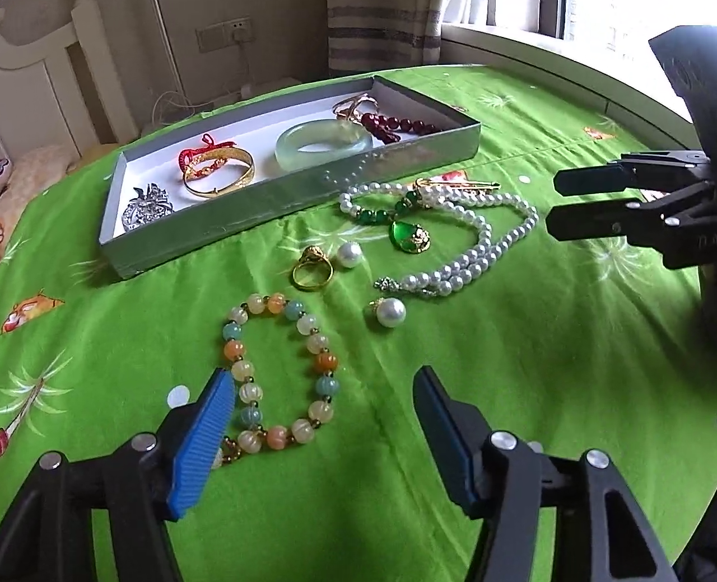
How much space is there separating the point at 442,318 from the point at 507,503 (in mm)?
116

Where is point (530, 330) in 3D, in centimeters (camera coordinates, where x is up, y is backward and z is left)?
(-2.0, -15.9, -8.7)

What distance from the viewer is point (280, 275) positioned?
186mm

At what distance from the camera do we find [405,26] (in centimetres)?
66.6

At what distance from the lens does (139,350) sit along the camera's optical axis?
6.11 inches

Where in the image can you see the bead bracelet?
[281,371]

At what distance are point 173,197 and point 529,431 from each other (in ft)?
0.93

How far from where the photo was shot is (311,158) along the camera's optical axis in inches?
9.25

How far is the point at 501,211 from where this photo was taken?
0.721 feet

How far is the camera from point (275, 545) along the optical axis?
100mm

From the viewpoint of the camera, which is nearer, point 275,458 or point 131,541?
point 131,541

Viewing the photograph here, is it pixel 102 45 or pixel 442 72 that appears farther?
pixel 102 45

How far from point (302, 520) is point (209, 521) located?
0.124 feet

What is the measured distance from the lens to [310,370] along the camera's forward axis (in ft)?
0.49

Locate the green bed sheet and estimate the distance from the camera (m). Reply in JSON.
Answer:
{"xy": [522, 368], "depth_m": 0.145}

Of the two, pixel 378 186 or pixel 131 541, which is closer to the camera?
pixel 131 541

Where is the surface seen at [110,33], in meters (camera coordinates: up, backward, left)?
(0.749, -0.581, 0.686)

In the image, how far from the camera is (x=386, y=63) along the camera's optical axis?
0.75 meters

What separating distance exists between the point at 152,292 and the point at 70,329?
0.07 m
